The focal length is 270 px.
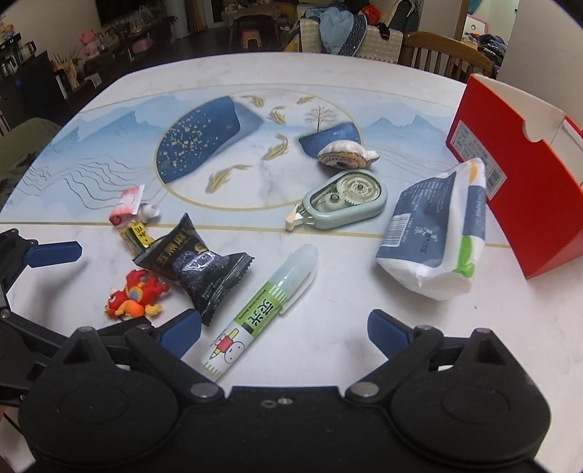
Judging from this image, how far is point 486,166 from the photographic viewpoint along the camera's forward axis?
0.23m

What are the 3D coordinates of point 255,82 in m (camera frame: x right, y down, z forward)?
(-0.051, -0.271, 0.381)

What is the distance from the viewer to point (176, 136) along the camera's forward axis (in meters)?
0.30

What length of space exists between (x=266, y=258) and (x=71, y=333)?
183mm

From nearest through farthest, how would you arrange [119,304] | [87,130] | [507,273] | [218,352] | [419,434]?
[419,434] < [218,352] < [119,304] < [507,273] < [87,130]

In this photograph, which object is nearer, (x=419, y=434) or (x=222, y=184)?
(x=419, y=434)

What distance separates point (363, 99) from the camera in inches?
13.67

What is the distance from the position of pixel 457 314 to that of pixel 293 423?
18.7 cm

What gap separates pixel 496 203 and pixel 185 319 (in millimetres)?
303

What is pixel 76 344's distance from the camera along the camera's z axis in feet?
0.21

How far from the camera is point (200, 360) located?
0.16 meters

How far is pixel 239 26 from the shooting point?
2.33 m

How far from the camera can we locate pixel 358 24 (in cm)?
123.7

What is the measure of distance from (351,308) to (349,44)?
70.08 inches

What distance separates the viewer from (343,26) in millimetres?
1224

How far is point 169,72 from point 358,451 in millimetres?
629

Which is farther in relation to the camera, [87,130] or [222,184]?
[87,130]

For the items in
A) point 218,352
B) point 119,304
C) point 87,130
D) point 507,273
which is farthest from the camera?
point 87,130

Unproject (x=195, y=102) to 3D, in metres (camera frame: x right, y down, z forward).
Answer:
(-0.136, -0.218, 0.349)

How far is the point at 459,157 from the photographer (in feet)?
0.89

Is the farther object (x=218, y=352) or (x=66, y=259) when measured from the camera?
(x=66, y=259)

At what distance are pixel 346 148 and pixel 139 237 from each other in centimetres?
18.7

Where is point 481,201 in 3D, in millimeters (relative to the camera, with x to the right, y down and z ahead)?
(133, -32, 149)
